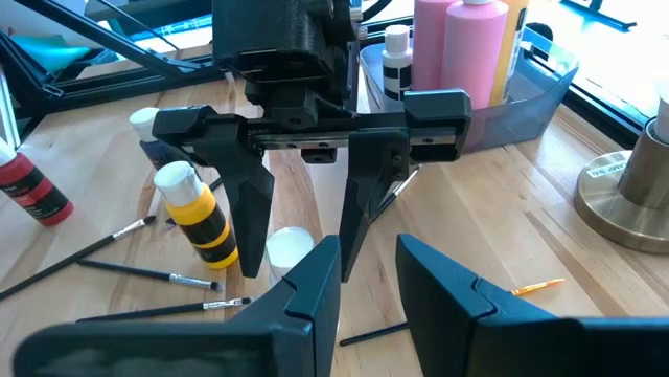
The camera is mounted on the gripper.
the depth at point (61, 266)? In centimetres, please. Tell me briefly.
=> Close to 31.2 cm.
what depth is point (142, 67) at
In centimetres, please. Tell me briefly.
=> Roughly 58.3 cm.
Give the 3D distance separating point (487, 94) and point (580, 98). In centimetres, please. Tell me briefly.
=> Best guess: 14.8 cm.
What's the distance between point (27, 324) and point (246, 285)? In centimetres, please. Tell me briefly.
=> Best guess: 18.1 cm.
